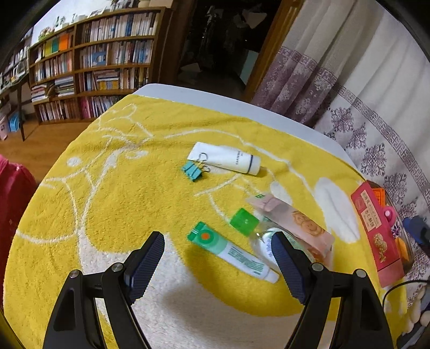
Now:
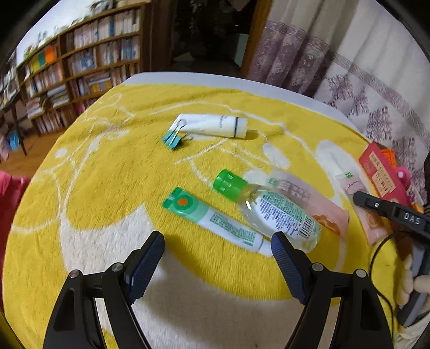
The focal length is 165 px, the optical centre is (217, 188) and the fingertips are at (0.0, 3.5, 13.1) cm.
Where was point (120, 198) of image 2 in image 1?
[145, 225]
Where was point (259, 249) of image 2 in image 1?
[266, 277]
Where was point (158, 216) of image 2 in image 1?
[182, 246]
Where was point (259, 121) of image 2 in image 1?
[268, 156]
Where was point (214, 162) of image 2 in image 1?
[229, 198]
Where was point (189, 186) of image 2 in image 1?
[208, 219]
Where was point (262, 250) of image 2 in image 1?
[268, 277]
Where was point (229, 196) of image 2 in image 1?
[243, 231]
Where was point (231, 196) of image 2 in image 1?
[245, 232]
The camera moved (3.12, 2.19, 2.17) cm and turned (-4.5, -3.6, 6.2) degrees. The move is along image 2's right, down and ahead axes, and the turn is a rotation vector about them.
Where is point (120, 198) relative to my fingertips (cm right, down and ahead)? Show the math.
Same point in image 1: (145, 225)
Lens distortion: too large to triangulate
Depth ≈ 13.3 cm
Right of the camera ≈ -8.9 cm
Down from the camera ≈ 0.9 cm
From the fingertips = (right, down, depth) - fingertips = (-8.9, 0.9, 13.3) - (0.0, 3.5, 13.1) = (-8.9, -2.6, 0.2) cm
Between the fingers? no
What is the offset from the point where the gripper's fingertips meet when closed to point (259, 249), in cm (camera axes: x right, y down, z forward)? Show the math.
Same point in image 1: (266, 277)
Lens distortion: too large to triangulate
Depth ≈ 11.9 cm
Right of the camera ≈ 3.3 cm
Down from the camera ≈ 4.7 cm
From the fingertips = (right, down, depth) - fingertips = (3.3, 4.7, 11.9) - (0.0, 3.5, 13.1) = (3.3, 1.2, -1.2) cm
Between the fingers? maybe
